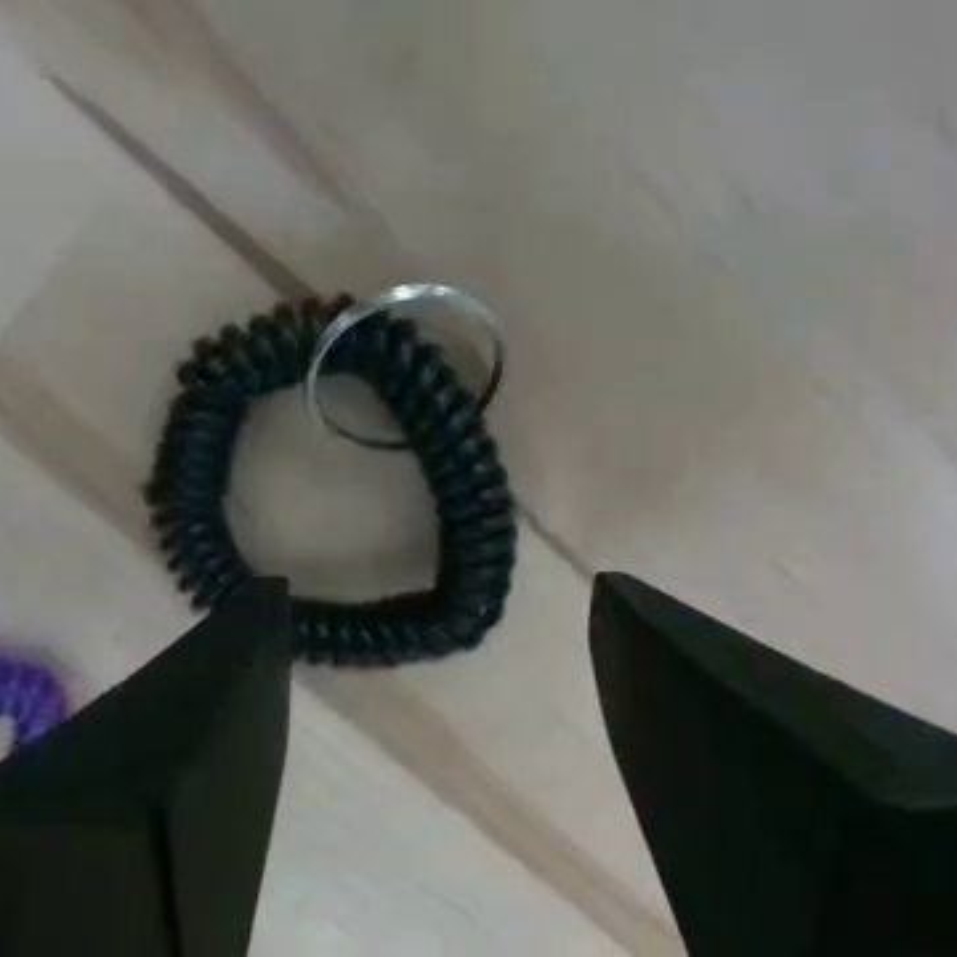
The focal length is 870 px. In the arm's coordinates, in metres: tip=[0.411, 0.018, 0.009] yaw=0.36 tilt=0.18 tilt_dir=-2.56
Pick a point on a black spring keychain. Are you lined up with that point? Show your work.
Black spring keychain: pixel (336, 514)
Going straight down, the gripper lands at: (463, 602)
Offset right in the picture ≈ -0.019 m
Offset up in the picture ≈ 0.007 m
Picture right, in the arm's axes = (cos(yaw), sin(yaw)) = (cos(0.36), sin(0.36)) = (0.936, 0.352)
Picture up, in the arm's axes = (-sin(yaw), cos(yaw)) = (-0.352, 0.936)
Move = offset right · picture right + offset up · picture up = -0.019 · (0.936, 0.352) + 0.007 · (-0.352, 0.936) = (-0.020, 0.000) m
Target = tip + move = (0.411, 0.018) + (-0.020, 0.000) = (0.391, 0.018) m
Length of the move = √((-0.020)² + 0.000²) = 0.02000 m
Lined up (within 0.02 m)? 0.02000 ≥ 0.02, so no
